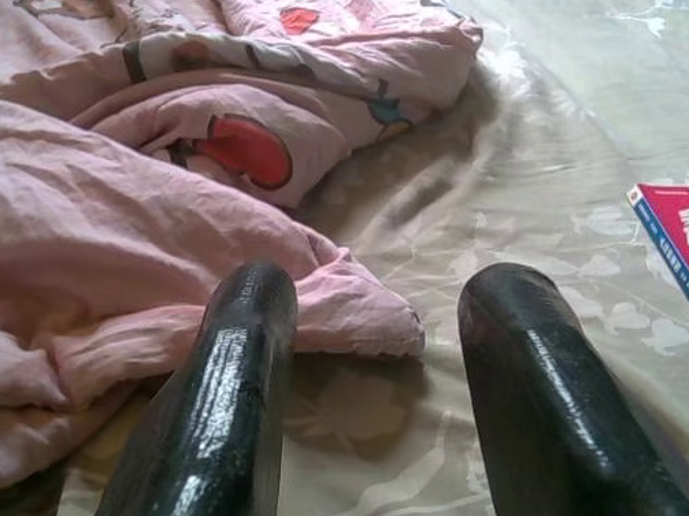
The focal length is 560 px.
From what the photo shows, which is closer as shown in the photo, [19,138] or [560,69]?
[19,138]

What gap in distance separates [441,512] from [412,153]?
0.918 ft

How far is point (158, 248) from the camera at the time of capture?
0.275 metres

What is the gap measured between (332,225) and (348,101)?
9.6cm

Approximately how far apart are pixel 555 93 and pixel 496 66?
0.069 meters

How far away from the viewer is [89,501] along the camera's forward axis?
23.4cm

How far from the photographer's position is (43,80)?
0.353m

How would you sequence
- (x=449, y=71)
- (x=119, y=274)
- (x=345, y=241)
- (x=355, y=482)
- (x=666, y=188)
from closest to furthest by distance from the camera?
(x=355, y=482) < (x=119, y=274) < (x=345, y=241) < (x=666, y=188) < (x=449, y=71)

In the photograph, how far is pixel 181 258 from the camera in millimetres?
274

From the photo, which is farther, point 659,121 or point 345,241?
point 659,121

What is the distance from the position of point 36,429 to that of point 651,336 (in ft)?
1.030

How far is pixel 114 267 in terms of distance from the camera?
0.865 feet

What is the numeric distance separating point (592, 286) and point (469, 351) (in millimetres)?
270

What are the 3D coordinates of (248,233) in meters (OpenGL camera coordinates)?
(-0.049, 0.012, -0.281)

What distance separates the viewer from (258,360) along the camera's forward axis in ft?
0.225

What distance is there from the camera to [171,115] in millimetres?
341

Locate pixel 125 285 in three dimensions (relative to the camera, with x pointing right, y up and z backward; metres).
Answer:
(-0.106, -0.013, -0.264)

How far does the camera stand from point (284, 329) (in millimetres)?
88

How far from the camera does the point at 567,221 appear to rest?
383 mm

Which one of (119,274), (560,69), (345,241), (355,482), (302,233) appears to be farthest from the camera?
(560,69)

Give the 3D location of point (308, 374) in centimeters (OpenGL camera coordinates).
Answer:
(-1.8, -5.8, -27.3)

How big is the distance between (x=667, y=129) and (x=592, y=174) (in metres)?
0.116

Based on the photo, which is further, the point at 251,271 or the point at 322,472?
the point at 322,472
